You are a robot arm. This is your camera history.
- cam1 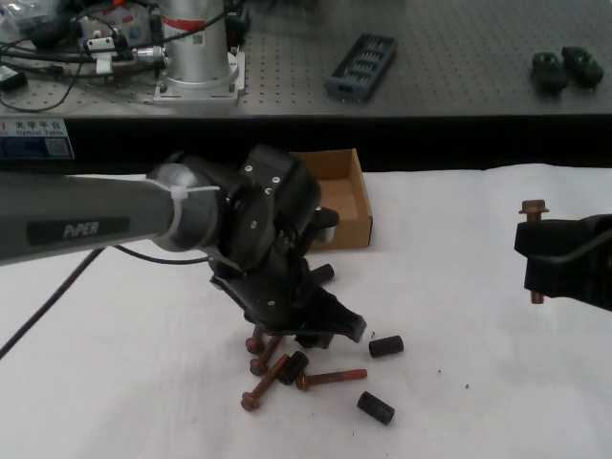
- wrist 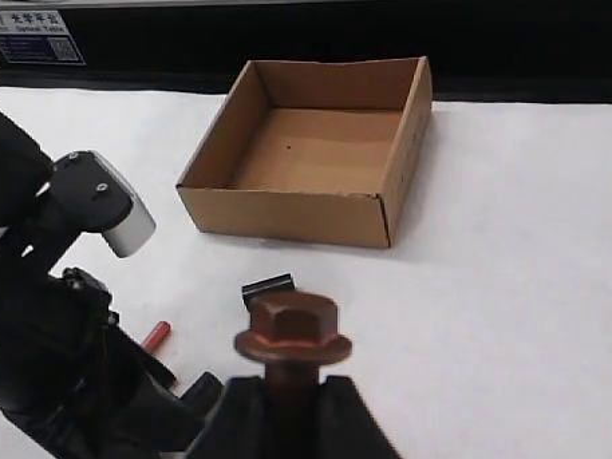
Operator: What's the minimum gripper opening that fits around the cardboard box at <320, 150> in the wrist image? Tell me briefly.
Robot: Best guess: 0.154 meters.
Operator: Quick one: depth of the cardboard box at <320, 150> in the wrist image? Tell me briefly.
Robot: Looks like 0.507 meters.
